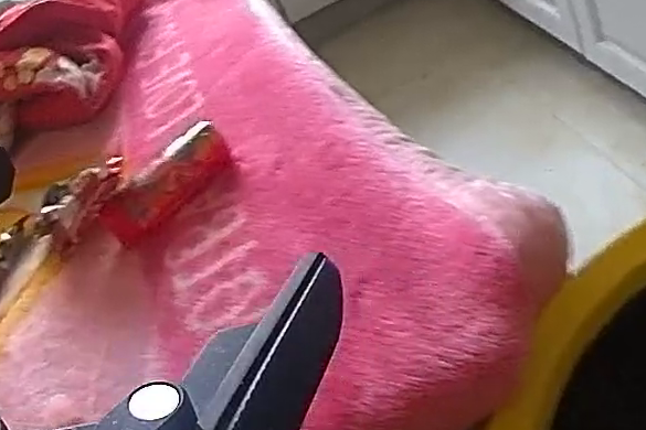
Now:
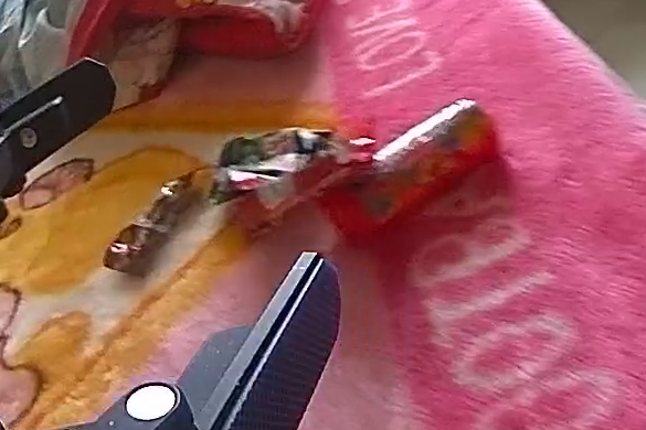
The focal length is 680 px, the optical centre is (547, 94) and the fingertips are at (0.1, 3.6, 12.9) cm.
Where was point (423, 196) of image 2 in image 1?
[175, 201]
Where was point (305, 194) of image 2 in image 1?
[84, 211]
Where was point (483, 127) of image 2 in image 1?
[215, 140]
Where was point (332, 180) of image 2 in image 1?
[100, 198]
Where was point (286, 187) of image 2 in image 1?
[73, 210]
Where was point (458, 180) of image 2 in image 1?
[203, 185]
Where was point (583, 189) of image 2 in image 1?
[287, 174]
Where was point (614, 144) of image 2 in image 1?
[314, 137]
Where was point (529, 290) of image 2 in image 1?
[240, 255]
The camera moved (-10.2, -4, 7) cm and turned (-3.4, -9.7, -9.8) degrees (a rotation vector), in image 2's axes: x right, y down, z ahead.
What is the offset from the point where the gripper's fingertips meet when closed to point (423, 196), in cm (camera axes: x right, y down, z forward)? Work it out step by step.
Match in image 1: (175, 201)
Lens distortion: too large to triangulate
Estimated depth ≈ 31.1 cm
Right of the camera ≈ -5.8 cm
Down from the camera ≈ 4.8 cm
Offset = (right, down, depth) − fingertips = (-5.8, 4.8, 31.1) − (0.1, 3.6, 12.9) = (-5.9, 1.2, 18.2) cm
Between the fingers? no
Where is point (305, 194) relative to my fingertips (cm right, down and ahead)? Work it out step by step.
Match in image 1: (84, 211)
Lens distortion: significant, but it mostly cancels in the depth
Without the rotation = (84, 211) rotated by (3.4, 9.7, 9.8) degrees = (230, 98)
Parallax in y = 98 − 194 = -96 px
Pixels from centre = 98 − 94 = 4 px
Depth = (focal length × move down − pixels from centre × move ahead) / parallax = (680 × (-4) − 4 × 7) / (-96) = (-2720 − 28) / (-96) = -2748 / (-96) = 28.6 cm
Right of the camera ≈ -10.8 cm
Down from the camera ≈ 4.4 cm
Offset = (right, down, depth) − fingertips = (-10.8, 4.4, 28.6) − (0.1, 3.6, 12.9) = (-10.9, 0.8, 15.7) cm
Between the fingers? no
